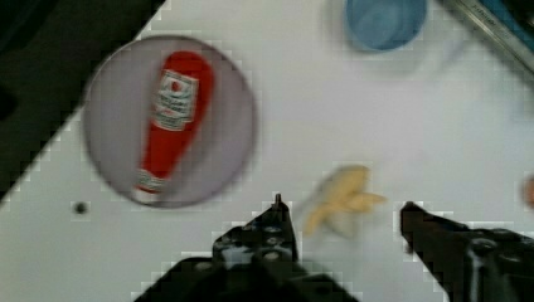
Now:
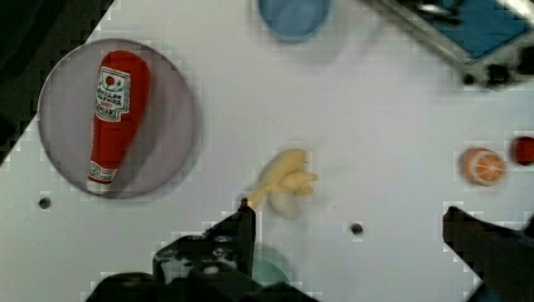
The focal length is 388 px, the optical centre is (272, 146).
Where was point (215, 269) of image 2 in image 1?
on the gripper
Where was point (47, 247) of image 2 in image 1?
out of view
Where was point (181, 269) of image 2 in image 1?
on the gripper
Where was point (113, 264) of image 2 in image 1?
out of view
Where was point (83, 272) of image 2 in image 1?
out of view
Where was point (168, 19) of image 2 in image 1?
out of view
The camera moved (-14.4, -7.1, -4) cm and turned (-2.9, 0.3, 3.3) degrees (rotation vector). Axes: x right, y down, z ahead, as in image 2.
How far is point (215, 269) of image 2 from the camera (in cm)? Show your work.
Same point in image 1: it moves with the camera, so can't triangulate
Depth ~ 9.8 cm
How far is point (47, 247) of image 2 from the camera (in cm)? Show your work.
Same point in image 1: out of view, so can't triangulate
Depth ~ 52.5 cm
